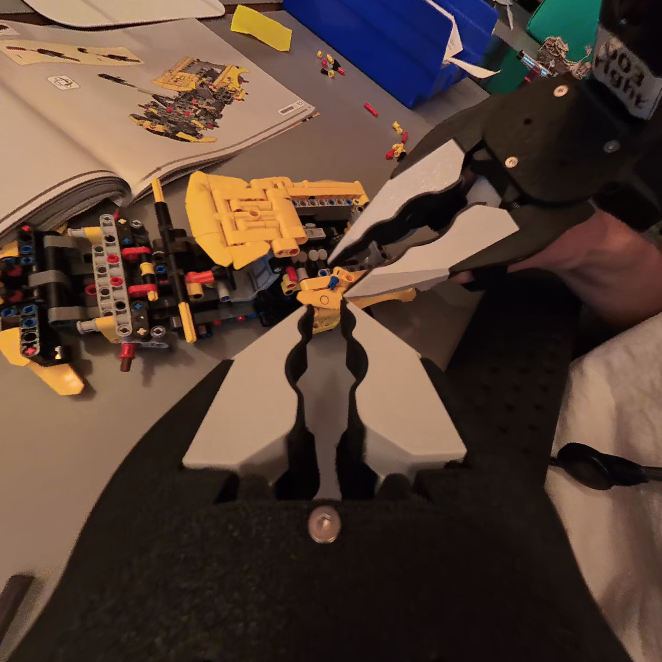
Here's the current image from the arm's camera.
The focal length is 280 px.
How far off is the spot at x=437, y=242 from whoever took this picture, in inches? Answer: 6.3 in
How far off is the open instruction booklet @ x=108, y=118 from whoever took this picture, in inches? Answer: 8.9 in
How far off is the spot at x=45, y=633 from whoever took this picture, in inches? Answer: 1.6 in
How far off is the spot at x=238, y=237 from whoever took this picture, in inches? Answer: 6.0 in
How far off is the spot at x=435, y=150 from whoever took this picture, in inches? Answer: 6.5 in
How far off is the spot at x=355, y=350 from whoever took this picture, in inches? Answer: 4.1 in
